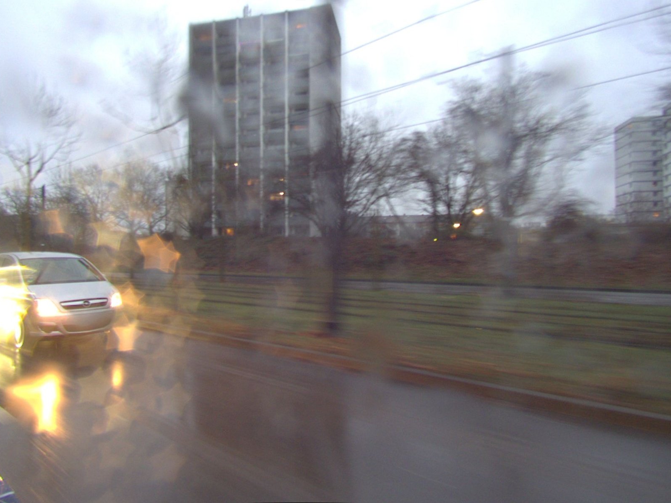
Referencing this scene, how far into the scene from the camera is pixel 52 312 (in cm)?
705

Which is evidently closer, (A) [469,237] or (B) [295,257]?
(A) [469,237]

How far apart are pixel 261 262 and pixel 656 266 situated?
85.6ft

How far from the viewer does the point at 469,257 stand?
26777 millimetres

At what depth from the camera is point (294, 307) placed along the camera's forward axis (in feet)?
35.7

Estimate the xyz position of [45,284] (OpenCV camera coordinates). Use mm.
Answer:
(-5286, 585, 7241)

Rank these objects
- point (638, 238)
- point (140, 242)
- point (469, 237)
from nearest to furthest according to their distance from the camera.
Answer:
point (638, 238) < point (469, 237) < point (140, 242)

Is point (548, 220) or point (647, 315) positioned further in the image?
point (548, 220)

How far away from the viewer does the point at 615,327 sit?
25.3 feet

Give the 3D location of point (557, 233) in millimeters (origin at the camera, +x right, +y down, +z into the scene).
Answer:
(13446, -1050, 26592)

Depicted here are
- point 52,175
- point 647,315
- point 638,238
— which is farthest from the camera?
point 52,175

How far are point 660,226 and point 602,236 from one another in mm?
2594

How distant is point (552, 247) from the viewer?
2514 centimetres

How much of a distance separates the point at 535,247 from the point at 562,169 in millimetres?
4500

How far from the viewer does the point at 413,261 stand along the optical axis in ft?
92.8

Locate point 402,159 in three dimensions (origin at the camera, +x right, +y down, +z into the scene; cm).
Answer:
(257, -346, 1653)

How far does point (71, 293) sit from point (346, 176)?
31.0 metres

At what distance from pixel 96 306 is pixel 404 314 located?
6359mm

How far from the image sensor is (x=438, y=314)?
31.0 feet

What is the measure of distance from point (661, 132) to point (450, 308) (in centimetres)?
1614

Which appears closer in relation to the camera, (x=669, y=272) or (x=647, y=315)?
(x=647, y=315)

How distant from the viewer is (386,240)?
108ft

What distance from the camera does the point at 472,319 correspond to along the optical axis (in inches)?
346
